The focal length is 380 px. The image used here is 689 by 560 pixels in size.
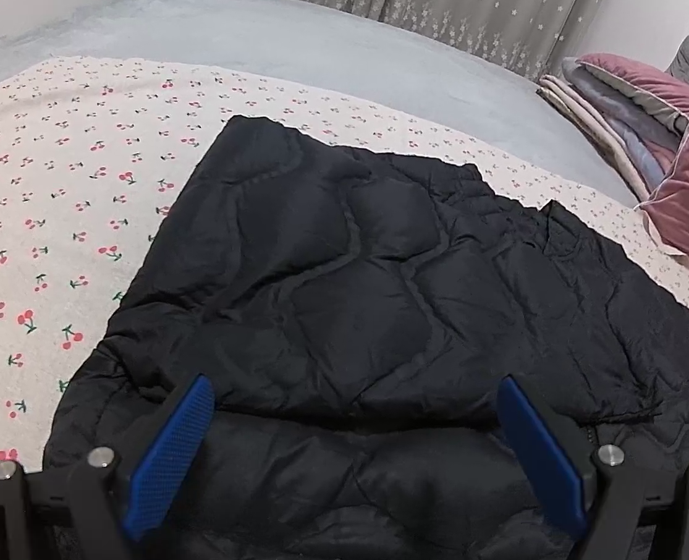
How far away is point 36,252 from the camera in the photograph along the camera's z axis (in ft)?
0.607

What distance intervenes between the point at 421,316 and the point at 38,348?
8.06 inches

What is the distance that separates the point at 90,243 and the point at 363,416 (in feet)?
0.645

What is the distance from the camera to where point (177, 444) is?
0.083m

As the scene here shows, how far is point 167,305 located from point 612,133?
1050mm

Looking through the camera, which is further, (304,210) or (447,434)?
(304,210)

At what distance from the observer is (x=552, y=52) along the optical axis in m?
1.792

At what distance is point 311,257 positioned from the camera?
0.635 feet

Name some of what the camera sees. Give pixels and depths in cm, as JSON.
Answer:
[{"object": "grey bed", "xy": [308, 35], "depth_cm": 69.5}, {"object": "black quilted jacket", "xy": [369, 332], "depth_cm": 17.3}]

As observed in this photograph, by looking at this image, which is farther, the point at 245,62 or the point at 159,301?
the point at 245,62

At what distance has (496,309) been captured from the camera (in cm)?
20.6

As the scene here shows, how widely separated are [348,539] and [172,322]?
118mm

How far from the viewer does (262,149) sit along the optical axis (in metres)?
0.246

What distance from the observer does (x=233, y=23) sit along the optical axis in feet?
2.139

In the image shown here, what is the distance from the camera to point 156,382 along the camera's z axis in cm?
14.1

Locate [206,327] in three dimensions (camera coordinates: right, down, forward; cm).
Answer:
(-6.0, 2.1, 15.8)

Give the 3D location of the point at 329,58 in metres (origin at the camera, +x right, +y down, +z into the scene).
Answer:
(-0.029, -0.401, 0.604)

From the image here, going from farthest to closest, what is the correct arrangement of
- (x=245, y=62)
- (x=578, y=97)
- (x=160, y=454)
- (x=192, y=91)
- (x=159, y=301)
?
(x=578, y=97)
(x=245, y=62)
(x=192, y=91)
(x=159, y=301)
(x=160, y=454)
